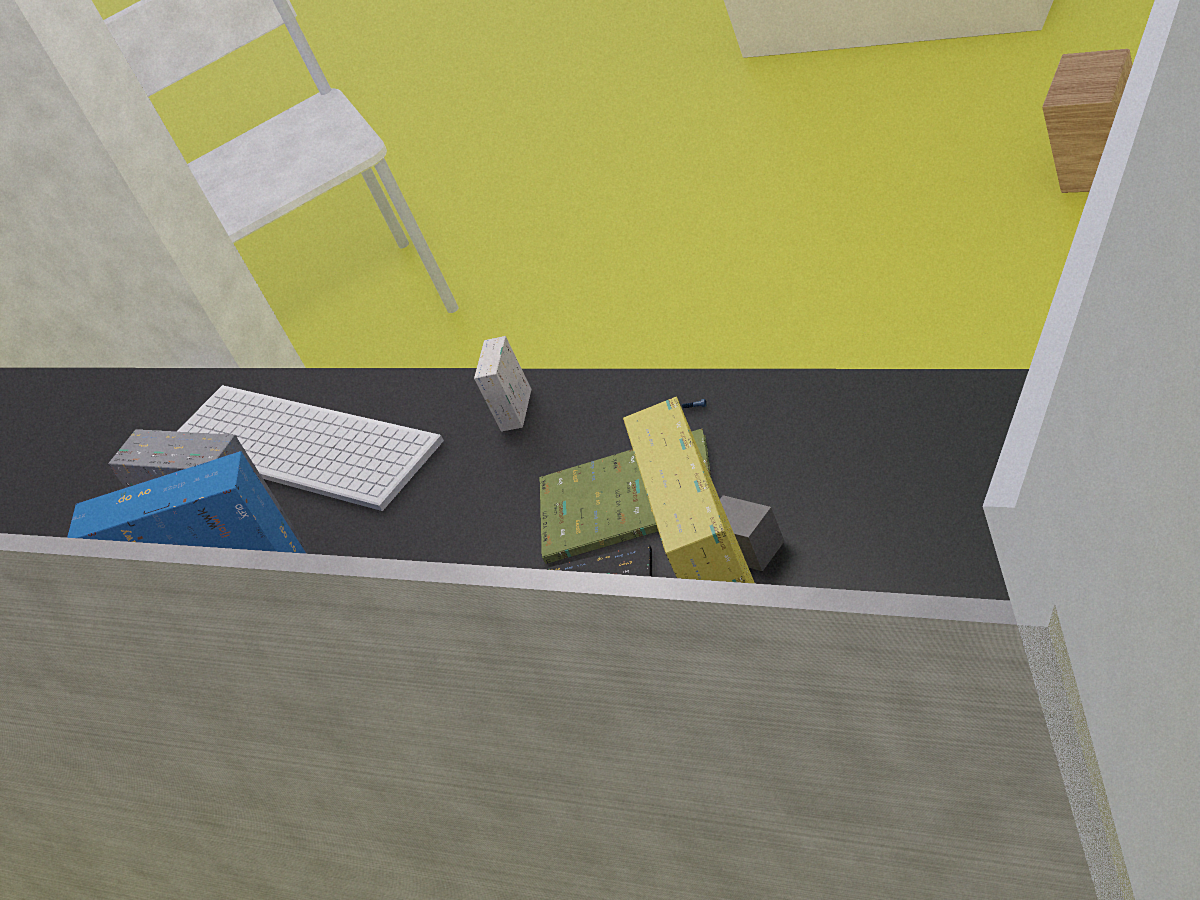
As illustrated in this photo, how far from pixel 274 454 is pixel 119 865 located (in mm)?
576

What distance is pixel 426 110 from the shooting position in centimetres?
505.2

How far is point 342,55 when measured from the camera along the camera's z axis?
5.513 meters

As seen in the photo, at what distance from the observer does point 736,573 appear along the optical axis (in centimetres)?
160.7

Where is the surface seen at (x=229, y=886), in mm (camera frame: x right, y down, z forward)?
(-412, 485, 2011)

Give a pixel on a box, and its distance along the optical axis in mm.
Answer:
[503,383], 2243 mm

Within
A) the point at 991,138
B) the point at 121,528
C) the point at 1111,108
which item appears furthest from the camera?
the point at 991,138

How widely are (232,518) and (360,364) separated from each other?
2343mm

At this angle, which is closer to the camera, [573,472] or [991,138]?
[573,472]

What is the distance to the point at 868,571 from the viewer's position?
1.893 metres

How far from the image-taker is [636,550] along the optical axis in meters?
2.025

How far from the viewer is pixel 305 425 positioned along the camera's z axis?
7.943 feet

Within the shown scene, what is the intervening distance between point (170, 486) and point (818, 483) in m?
0.705

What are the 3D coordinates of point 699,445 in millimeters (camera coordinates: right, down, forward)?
(116, -5, 2119)

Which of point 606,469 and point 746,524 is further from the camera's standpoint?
point 606,469

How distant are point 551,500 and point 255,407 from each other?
56.7 cm

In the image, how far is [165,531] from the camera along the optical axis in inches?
74.87

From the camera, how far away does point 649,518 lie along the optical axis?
2054mm
